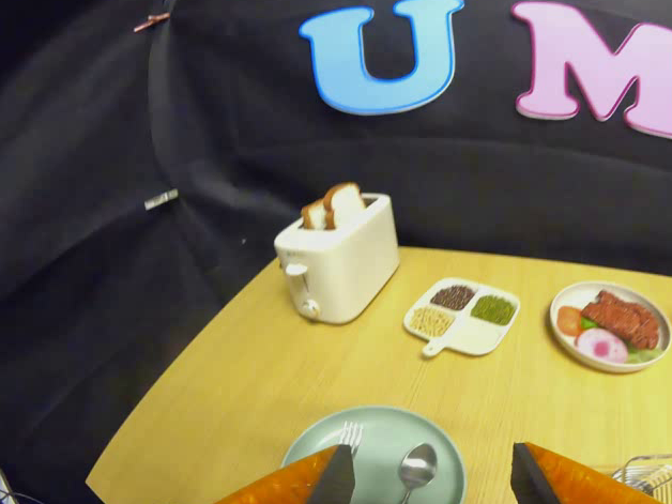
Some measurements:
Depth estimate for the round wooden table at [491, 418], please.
~337 mm.
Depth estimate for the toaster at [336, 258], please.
~526 mm.
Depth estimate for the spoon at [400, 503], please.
~262 mm.
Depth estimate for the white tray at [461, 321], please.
~502 mm.
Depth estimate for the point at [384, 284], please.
~666 mm.
